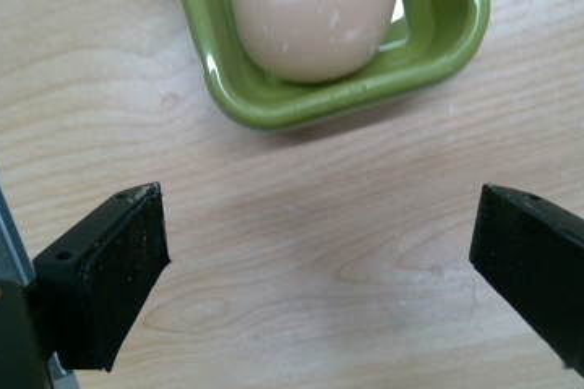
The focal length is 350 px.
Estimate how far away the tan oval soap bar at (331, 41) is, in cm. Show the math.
Physical size ≈ 4.7 cm
Opposite edges: (242, 41), (382, 41)
Size in the image = 382 - 242 = 140 px
Distance from the camera = focal length * physical size / size in the image = 350 * 4.7 / 140 = 11.8 cm
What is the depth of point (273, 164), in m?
0.156
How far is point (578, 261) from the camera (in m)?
0.066
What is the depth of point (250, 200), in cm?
16.0
